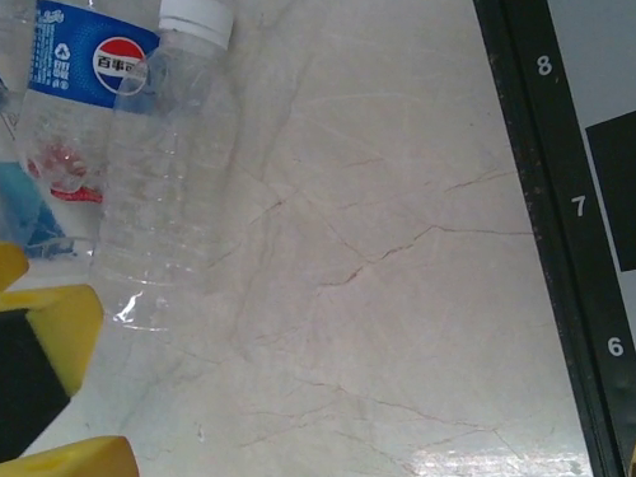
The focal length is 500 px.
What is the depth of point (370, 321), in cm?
22.8
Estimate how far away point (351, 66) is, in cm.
21.4
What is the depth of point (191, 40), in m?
0.234
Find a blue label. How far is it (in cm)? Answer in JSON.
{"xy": [84, 48], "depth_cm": 23.1}
